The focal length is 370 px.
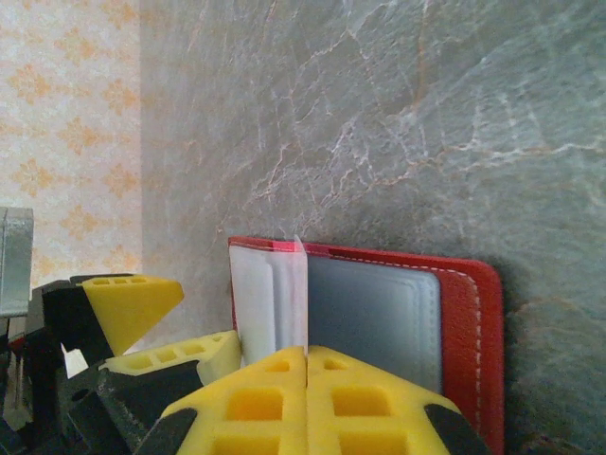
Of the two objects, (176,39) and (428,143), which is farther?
(176,39)

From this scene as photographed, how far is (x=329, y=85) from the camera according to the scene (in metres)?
0.129

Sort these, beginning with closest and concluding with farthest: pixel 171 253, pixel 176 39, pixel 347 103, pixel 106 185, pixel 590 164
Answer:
pixel 590 164
pixel 347 103
pixel 176 39
pixel 171 253
pixel 106 185

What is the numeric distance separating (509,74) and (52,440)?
19.5 cm

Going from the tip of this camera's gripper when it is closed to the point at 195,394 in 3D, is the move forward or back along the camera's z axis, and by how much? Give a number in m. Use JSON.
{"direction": "back", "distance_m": 0.024}

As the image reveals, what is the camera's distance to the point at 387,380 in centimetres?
7.2

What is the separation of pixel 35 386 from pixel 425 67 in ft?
0.674

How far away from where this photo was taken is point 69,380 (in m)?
0.141

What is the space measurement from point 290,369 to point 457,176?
0.057m

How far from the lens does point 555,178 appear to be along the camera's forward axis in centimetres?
6.6

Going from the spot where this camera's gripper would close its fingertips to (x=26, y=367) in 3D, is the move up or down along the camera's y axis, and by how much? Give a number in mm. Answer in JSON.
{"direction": "down", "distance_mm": 29}

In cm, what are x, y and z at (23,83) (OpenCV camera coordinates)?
(-43.5, -21.5, 56.2)

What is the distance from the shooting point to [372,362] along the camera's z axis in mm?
100

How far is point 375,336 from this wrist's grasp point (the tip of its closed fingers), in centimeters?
1.9

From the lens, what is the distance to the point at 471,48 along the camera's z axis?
8.1 cm

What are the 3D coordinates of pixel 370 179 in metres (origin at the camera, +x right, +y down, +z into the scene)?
(0.019, -0.013, 0.111)

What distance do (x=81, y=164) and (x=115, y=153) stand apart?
0.056m

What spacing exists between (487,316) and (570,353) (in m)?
0.014

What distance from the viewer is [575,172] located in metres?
0.064

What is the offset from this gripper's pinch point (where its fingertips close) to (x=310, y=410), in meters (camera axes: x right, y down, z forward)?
(0.000, -0.003, -0.031)

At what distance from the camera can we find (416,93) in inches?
3.72

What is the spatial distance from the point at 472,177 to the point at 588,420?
49 mm

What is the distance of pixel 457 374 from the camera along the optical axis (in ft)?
0.252

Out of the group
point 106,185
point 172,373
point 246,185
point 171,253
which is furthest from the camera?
point 106,185

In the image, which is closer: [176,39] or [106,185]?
[176,39]

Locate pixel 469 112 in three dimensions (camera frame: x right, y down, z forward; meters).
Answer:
(0.036, -0.025, 0.081)
